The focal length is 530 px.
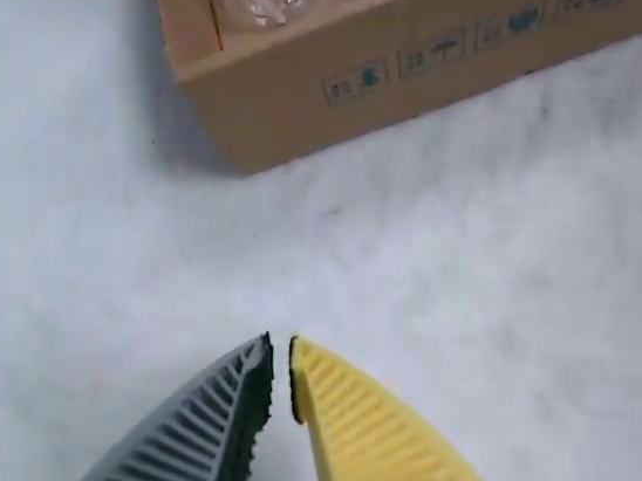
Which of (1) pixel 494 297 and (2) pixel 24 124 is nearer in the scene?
(1) pixel 494 297

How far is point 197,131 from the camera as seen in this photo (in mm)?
212

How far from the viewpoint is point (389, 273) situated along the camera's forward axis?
0.173 meters

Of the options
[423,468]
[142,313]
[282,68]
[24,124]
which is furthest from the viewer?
[24,124]

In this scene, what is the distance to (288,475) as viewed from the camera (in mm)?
154

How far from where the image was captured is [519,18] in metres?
0.158

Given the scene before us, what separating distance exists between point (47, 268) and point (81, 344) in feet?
0.119

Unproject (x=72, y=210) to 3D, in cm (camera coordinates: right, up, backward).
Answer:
(-9.9, 1.2, -21.0)

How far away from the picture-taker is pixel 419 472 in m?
0.087

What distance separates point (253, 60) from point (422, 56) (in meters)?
0.053

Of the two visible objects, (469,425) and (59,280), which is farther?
(59,280)

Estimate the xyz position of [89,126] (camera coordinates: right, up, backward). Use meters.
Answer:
(-0.098, 0.048, -0.224)

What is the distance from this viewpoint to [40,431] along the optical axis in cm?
17.6

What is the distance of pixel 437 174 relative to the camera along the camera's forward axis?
0.603ft

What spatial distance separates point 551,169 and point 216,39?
0.131 metres

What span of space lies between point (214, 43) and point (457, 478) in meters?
0.172

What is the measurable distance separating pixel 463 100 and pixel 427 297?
0.244 ft

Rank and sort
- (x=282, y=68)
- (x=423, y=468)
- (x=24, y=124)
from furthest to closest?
1. (x=24, y=124)
2. (x=282, y=68)
3. (x=423, y=468)

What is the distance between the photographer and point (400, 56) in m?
0.158

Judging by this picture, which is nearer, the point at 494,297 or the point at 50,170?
the point at 494,297

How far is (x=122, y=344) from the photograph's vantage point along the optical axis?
0.598 feet

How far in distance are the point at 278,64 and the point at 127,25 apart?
13.2cm

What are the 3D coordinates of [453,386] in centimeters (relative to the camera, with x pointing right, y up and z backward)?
(3.9, -4.3, -15.6)
